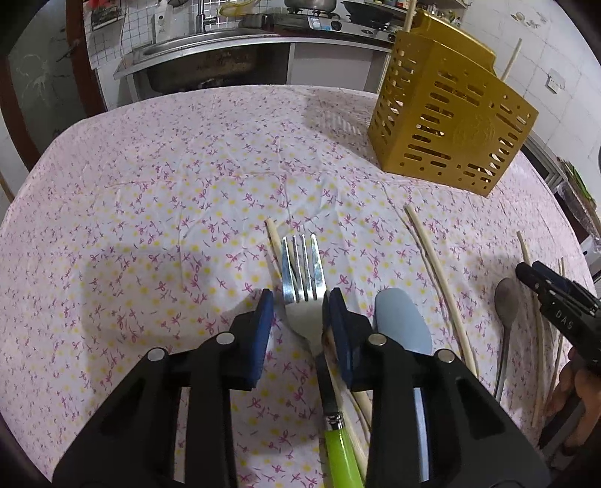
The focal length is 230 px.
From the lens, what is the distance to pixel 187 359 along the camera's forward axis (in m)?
0.07

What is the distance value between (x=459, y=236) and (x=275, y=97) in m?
0.26

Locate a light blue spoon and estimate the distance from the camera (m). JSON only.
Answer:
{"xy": [404, 327], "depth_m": 0.118}

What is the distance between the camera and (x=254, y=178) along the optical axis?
0.17 m

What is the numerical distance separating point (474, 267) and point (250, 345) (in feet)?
0.58

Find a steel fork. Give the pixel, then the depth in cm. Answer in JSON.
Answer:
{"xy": [303, 289], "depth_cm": 12.0}

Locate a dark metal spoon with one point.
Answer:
(505, 304)

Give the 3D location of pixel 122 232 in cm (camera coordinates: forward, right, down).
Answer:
(12.9, -12.6, -0.5)

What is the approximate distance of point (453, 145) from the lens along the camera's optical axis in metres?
0.16

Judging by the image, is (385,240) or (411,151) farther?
(411,151)

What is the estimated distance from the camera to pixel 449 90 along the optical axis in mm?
122

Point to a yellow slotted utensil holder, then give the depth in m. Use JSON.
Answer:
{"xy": [447, 116], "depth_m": 0.142}

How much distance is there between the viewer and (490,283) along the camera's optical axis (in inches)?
5.62

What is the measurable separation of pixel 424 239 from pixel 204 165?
18.1 cm

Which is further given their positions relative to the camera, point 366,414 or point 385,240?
point 385,240

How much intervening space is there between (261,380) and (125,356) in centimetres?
7.8

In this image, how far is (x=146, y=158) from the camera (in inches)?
6.76

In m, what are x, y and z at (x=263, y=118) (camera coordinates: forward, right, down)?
(0.218, -0.038, -0.127)

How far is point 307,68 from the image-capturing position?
78.6 cm

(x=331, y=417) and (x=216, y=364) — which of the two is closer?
(x=216, y=364)

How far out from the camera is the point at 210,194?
0.15 metres
